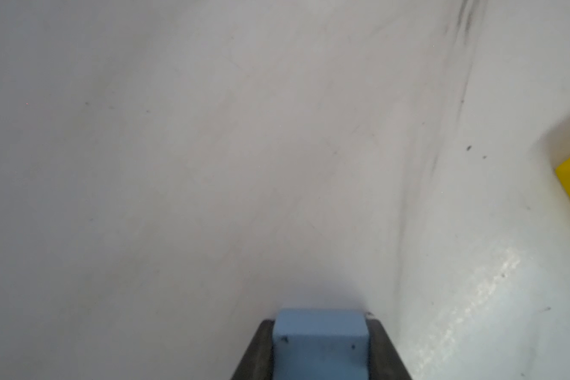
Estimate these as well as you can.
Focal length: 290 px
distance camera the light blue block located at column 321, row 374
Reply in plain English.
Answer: The light blue block located at column 321, row 374 sits 8.2 cm from the camera.
